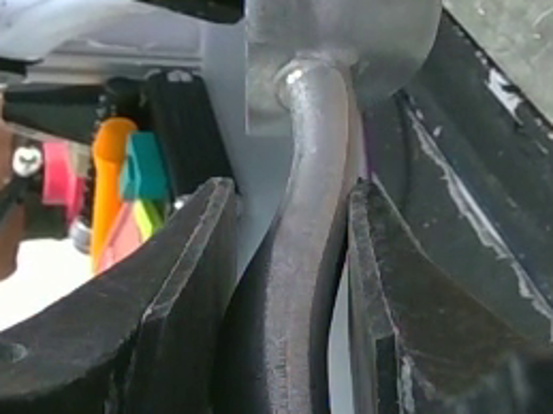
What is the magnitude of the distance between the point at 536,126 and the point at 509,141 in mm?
23

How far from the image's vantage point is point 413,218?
1.605ft

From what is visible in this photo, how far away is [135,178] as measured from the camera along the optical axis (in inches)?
32.50

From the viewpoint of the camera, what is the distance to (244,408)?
0.366 feet

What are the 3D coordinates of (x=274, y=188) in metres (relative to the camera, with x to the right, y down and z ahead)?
(-0.001, -0.016, 0.704)

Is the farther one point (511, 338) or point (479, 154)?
point (479, 154)

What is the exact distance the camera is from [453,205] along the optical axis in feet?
1.482

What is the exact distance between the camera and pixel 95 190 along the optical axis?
94.1 centimetres

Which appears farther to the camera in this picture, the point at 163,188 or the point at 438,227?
the point at 163,188

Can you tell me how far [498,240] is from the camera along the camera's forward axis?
41.5 cm

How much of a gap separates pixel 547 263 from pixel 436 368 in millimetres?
336

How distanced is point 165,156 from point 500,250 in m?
0.447

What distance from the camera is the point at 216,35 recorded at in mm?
852

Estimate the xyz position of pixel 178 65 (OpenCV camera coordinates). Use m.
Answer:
(-0.106, -0.154, 0.903)

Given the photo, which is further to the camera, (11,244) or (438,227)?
(11,244)

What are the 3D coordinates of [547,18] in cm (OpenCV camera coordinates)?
(12.7, -8.8, 37.9)

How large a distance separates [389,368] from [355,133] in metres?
0.075

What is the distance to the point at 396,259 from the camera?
0.335 feet

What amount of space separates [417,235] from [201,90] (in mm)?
442

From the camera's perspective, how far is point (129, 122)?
86.6 cm

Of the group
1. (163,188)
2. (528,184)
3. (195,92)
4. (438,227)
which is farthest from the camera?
(195,92)

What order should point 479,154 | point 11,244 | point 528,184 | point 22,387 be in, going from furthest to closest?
point 11,244
point 479,154
point 528,184
point 22,387
